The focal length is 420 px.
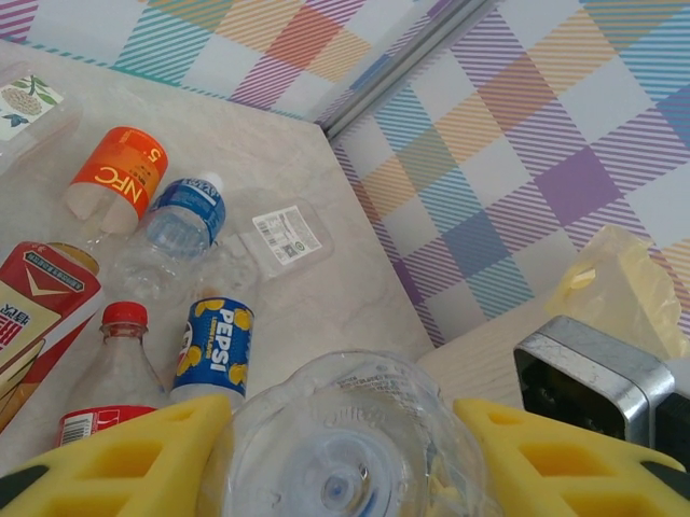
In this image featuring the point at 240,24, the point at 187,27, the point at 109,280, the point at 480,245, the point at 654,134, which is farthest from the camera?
the point at 480,245

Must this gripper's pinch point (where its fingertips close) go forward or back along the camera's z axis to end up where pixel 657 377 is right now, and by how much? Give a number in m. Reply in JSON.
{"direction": "forward", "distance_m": 0.031}

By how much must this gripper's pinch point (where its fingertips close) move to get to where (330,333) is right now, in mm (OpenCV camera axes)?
(-11, 56, 432)

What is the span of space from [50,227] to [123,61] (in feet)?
0.856

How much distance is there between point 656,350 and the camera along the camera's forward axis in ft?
1.211

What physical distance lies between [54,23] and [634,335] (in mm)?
637

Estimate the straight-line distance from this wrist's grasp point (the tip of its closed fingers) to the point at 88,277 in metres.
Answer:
0.247

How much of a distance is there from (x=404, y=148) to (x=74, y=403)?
0.658 meters

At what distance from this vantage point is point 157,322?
0.367 meters

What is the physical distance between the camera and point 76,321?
261mm

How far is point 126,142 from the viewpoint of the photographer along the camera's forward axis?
36.0cm

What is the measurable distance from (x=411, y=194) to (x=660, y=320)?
1.512 ft

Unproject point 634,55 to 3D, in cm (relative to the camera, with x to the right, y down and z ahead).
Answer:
(40.1, -27.8, 56.9)

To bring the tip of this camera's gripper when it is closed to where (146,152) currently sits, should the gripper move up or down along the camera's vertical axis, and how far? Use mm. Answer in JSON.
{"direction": "up", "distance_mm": 129}

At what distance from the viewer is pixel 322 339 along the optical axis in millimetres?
508

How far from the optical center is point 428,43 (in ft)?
2.283

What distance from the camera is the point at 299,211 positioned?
0.510 metres

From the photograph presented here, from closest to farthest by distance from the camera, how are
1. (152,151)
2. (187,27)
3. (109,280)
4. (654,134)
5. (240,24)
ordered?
(109,280) → (152,151) → (187,27) → (240,24) → (654,134)

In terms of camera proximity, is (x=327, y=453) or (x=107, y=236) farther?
(x=107, y=236)

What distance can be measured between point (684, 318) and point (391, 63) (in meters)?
0.589

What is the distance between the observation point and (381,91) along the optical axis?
76.1 cm

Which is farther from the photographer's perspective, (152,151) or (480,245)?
(480,245)

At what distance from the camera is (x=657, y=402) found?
4.77 inches

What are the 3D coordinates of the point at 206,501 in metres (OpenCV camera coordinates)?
(-0.022, 0.040, 0.070)

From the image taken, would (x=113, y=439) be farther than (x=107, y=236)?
No

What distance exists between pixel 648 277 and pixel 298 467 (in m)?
0.459

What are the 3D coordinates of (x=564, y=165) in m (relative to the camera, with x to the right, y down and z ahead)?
(0.338, -0.142, 0.630)
